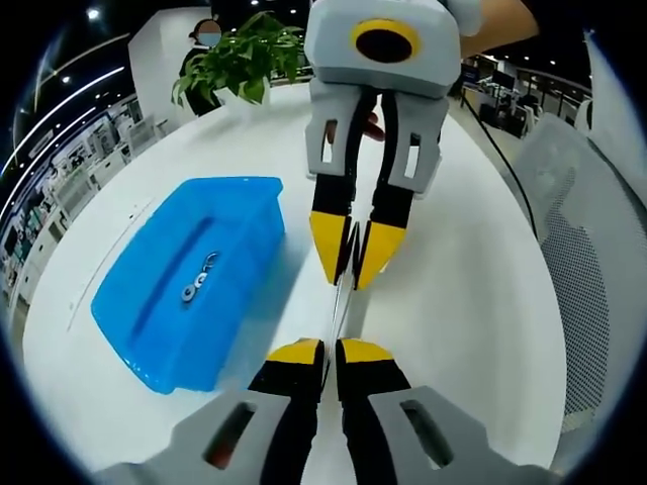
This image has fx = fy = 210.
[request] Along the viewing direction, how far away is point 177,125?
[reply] 202.4 centimeters or so.
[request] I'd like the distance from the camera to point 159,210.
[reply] Close to 15.4 centimeters.
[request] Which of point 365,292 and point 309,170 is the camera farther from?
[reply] Point 365,292 is further away.
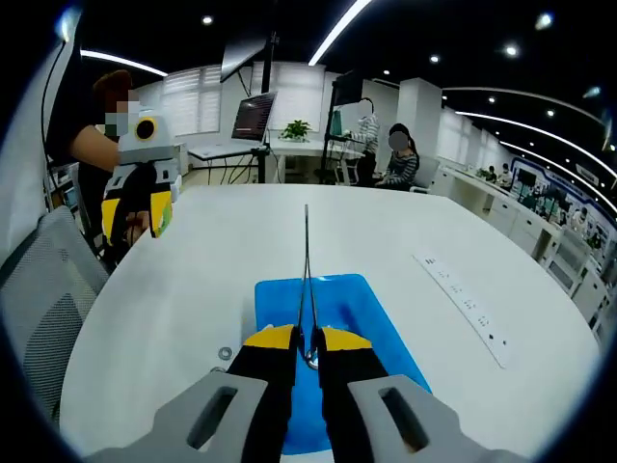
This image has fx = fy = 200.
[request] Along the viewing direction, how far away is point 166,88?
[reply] 276.6 centimeters or so.
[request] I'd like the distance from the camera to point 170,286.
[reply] Close to 23.5 centimeters.
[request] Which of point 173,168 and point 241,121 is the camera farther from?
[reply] Point 241,121 is further away.
